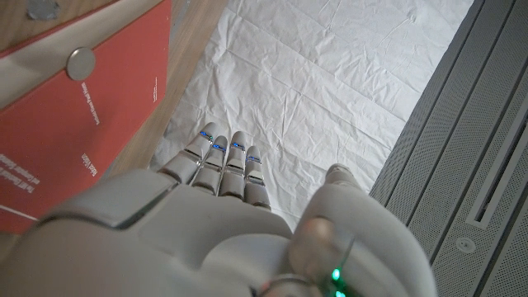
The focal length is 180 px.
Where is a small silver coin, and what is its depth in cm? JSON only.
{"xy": [80, 63], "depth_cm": 13.2}
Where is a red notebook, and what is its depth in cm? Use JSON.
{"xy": [74, 141], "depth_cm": 16.6}
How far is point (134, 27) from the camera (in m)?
0.17
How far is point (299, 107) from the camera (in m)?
0.67
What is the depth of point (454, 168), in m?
1.15
